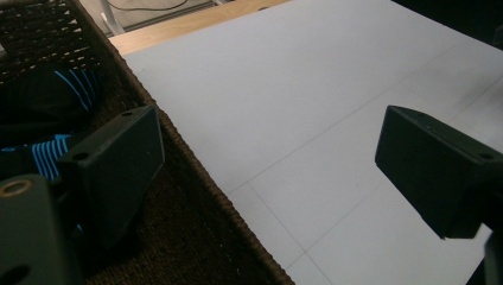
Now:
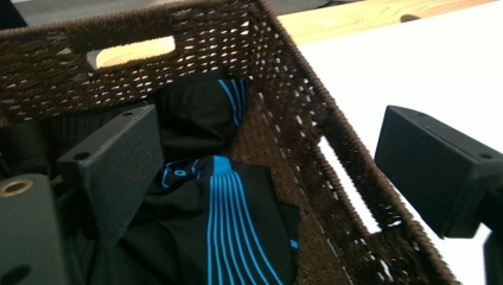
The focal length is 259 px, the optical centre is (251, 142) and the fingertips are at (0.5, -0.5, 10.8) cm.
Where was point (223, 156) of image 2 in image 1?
[66, 133]
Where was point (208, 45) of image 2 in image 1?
[43, 45]
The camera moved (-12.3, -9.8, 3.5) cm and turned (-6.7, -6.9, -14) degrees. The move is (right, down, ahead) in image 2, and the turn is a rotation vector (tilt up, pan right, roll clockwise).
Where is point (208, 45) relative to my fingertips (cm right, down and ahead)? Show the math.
Match in image 1: (43, 45)
Lens distortion: small
Without the rotation = (43, 45) rotated by (6.7, 6.9, 14) degrees = (111, -25)
Disparity in x = 111 - 208 = -97 px
Pixels from centre = 111 - 251 = -140 px
Depth = (focal length * move right - pixels from centre * move ahead) / disparity = (259 * (-12.3) - (-140) * 3.5) / (-97) = (-3185.7 - (-490)) / (-97) = -2695.7 / (-97) = 27.8 cm
Right of the camera = (x - centre x) * depth / focal length = (208 - 251) * 27.8 / 259 = -4.6 cm
Down from the camera = (y - centre y) * depth / focal length = (45 - 142) * 27.8 / 259 = -10.4 cm
From the fingertips = (right, down, depth) - fingertips = (-4.6, -10.4, 27.8) - (0.5, -0.5, 10.8) = (-5.1, -9.9, 17.0) cm
Between the fingers? no
